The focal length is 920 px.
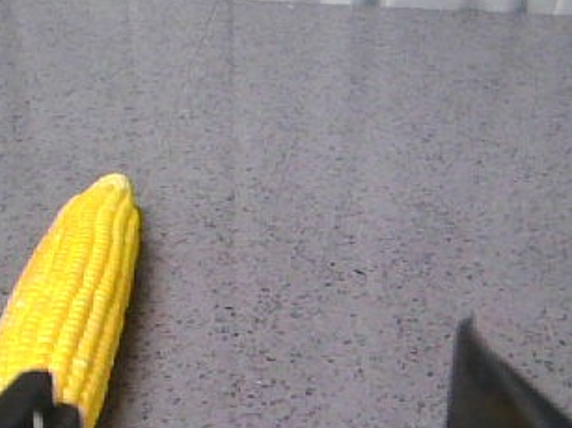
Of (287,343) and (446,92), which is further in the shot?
(446,92)

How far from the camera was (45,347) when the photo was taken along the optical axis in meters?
0.349

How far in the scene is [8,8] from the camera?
73.6 cm

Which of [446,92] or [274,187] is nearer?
[274,187]

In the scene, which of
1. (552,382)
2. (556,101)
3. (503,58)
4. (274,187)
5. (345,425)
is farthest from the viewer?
(503,58)

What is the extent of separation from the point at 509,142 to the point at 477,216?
9.1cm

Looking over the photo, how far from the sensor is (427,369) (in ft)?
1.369

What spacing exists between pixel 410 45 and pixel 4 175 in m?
0.330

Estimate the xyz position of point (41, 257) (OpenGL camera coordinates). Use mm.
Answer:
(-107, -19, -400)

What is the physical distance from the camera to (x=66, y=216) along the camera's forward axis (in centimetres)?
43.0

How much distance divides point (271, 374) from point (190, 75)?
0.301 metres

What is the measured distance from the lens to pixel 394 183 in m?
0.542

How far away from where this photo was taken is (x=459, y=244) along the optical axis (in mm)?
495

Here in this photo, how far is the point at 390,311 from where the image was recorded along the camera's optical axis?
0.448 m

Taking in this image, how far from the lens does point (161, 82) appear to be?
25.09 inches

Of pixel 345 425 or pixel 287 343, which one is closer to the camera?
pixel 345 425

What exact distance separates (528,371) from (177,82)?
1.077 ft

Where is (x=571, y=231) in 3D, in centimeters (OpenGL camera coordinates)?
(15.4, -0.9, -50.8)

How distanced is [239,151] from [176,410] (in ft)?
0.704

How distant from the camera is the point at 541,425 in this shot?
94 mm

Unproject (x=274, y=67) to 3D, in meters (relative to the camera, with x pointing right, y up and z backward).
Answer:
(-0.008, 0.106, -0.663)

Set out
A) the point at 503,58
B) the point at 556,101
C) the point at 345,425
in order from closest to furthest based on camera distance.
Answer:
the point at 345,425 < the point at 556,101 < the point at 503,58

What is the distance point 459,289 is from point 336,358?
0.082 metres
